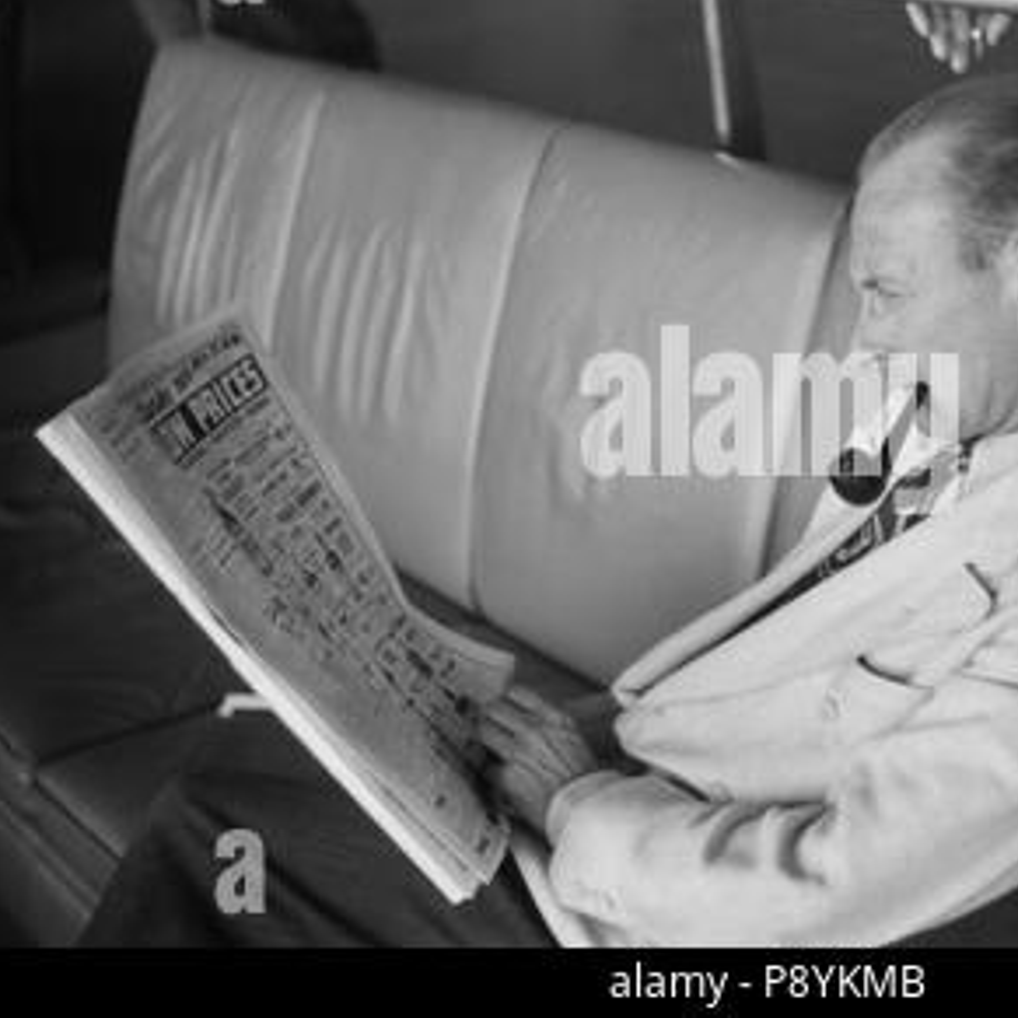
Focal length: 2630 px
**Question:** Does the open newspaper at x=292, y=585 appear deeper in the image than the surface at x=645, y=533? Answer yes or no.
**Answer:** No

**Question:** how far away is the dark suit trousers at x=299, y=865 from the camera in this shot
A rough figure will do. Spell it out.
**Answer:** One hundred eighty-six centimetres

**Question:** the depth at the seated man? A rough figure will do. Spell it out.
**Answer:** One hundred seventy-six centimetres

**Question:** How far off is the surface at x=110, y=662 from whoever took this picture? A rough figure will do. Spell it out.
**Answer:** Two hundred forty centimetres

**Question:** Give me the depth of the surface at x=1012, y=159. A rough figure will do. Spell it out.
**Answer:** One hundred sixty-three centimetres

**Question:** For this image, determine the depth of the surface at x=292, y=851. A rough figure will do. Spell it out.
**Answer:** One hundred eighty-seven centimetres

